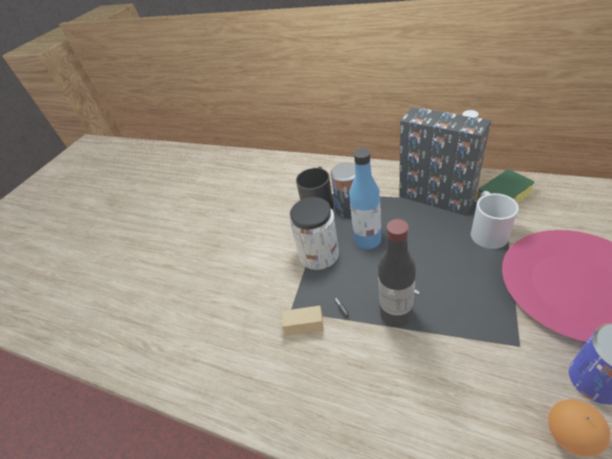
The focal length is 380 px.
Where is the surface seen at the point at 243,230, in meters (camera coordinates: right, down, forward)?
(-0.154, 0.003, 0.938)

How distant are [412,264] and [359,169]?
0.21 meters

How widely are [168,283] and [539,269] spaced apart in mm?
766

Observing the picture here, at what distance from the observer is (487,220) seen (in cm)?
73.7

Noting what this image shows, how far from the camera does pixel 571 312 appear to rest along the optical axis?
0.66 metres

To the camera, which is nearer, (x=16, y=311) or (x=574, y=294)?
(x=574, y=294)

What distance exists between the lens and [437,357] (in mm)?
643

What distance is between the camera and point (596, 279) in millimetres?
692

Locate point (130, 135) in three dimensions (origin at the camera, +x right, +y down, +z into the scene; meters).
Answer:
(-0.739, -0.398, 1.603)

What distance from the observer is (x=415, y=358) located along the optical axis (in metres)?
0.65

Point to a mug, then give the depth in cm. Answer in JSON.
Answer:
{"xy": [490, 226], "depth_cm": 74.2}

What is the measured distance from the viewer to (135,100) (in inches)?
56.90

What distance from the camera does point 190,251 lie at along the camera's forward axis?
91.7 cm

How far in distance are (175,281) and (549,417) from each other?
72.6cm

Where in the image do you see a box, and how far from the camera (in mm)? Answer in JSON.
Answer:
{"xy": [441, 158], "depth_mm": 790}

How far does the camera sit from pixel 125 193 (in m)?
1.13

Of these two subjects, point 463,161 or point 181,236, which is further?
point 181,236

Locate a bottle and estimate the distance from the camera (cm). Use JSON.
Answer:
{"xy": [396, 277], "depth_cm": 59.3}

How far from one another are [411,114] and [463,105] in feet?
1.03

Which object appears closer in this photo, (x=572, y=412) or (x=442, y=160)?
(x=572, y=412)
